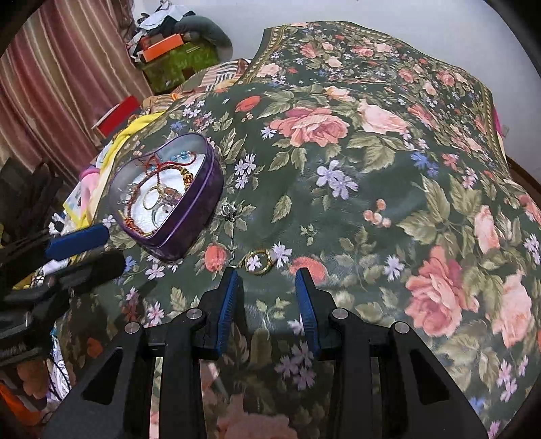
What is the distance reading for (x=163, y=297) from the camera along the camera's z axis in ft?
0.398

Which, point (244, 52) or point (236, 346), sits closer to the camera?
point (236, 346)

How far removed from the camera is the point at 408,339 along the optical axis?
0.054 m

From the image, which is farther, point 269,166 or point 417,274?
point 269,166

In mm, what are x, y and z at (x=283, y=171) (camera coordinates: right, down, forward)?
(14, -36, 142)

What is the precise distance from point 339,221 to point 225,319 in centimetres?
8.7

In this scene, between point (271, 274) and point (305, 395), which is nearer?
point (305, 395)

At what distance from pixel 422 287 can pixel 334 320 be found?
0.075m

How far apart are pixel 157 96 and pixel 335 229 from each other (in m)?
0.995

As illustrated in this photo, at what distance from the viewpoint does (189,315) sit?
0.075m

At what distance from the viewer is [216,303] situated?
0.087 m

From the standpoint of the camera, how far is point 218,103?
222mm

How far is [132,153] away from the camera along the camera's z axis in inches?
8.54

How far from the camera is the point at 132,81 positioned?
3.590 ft

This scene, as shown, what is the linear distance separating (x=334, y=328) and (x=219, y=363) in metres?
0.071

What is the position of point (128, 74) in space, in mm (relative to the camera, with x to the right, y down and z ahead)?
(-1039, -1143, 1039)

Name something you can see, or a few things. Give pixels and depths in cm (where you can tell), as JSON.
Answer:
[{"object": "gold ring", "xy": [258, 261]}, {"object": "heart tin", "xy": [189, 220], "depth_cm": 13.2}]

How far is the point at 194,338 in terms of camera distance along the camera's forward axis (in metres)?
0.066
